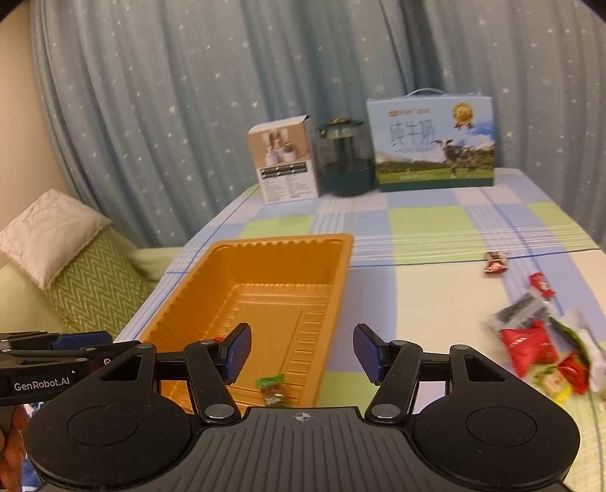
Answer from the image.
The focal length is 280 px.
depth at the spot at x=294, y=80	69 cm
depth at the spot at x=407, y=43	51 cm
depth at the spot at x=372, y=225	49 cm
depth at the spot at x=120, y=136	90 cm
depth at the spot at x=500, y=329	23 cm
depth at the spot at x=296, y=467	4 cm
